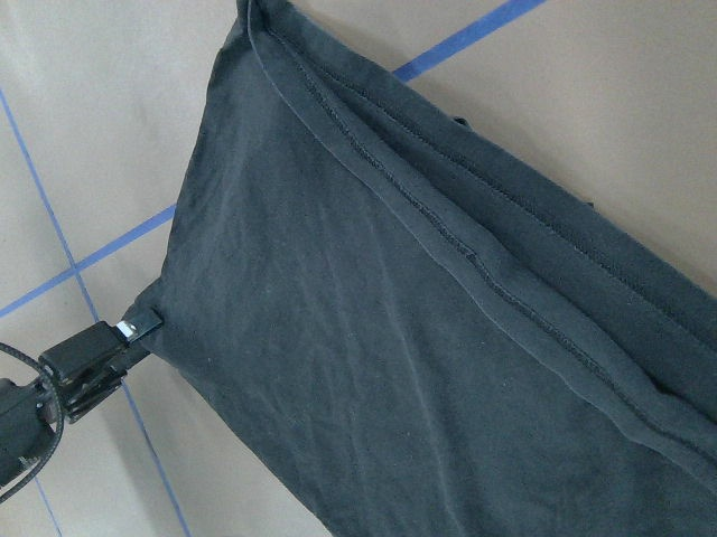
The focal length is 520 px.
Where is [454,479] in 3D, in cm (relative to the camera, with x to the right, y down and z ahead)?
(6.7, 15.0, 36.5)

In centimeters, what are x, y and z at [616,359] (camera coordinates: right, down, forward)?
(14.0, 5.1, 28.2)

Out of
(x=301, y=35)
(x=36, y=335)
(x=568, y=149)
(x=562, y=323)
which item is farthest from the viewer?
(x=36, y=335)

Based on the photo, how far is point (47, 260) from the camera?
612mm

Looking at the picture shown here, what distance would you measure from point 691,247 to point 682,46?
94 mm

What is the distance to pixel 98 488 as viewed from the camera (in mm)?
699

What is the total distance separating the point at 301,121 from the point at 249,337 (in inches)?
7.51

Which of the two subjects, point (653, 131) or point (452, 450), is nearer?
point (653, 131)

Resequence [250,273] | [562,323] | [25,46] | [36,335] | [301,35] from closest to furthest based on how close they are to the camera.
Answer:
[562,323] → [301,35] → [250,273] → [25,46] → [36,335]

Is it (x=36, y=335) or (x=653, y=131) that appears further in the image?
(x=36, y=335)

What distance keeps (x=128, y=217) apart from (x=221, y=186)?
14.5cm

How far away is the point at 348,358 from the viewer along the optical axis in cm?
39.0

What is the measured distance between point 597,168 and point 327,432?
286mm

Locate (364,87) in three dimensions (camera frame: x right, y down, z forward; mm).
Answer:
(3, -112, 324)

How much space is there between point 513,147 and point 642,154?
0.064 metres

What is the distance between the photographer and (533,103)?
0.895 feet

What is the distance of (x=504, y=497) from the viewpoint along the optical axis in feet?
1.135

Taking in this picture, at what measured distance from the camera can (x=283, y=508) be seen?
19.17 inches

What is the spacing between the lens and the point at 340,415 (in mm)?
411

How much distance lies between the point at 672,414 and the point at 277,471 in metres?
0.333

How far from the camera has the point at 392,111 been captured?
0.317 meters

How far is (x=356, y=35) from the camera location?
0.319m
